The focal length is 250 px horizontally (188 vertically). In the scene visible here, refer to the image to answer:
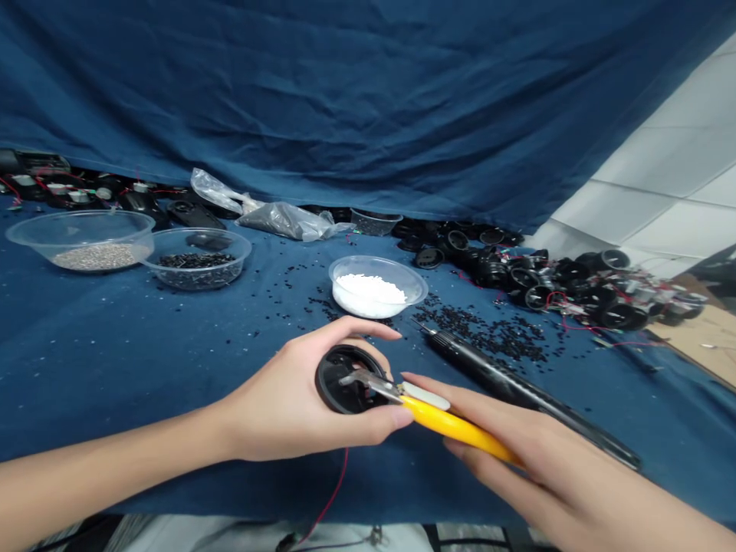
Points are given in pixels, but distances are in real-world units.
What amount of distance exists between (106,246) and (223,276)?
0.187 m

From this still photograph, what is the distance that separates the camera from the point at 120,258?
28.8cm

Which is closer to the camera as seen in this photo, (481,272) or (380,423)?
(380,423)

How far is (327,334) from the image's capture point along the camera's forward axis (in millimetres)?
163

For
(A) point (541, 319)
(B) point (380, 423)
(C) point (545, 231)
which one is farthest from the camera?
(C) point (545, 231)

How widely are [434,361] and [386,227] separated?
1.489 feet

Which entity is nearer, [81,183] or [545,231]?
[81,183]

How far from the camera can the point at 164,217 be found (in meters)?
0.418

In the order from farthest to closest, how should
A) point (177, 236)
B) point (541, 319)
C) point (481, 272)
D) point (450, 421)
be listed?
point (481, 272)
point (541, 319)
point (177, 236)
point (450, 421)

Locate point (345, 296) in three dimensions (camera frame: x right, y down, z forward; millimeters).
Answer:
(-31, 36, 329)

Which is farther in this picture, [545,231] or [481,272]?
[545,231]

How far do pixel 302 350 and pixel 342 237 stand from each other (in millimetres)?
451

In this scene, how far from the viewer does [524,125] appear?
0.522m

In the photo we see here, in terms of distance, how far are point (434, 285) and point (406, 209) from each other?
1.008 feet

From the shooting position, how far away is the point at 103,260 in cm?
27.5

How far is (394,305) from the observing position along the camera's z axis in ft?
1.131

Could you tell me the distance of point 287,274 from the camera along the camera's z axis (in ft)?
1.286

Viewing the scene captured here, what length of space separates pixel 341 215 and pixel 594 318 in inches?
22.41

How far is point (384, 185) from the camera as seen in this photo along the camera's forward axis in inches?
24.14

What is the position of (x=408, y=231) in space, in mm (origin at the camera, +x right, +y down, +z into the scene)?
(102, -154, 664)

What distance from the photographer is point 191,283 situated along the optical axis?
0.291 meters

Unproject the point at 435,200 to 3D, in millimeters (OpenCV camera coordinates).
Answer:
(165, -254, 650)

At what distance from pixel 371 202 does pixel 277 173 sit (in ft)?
0.782
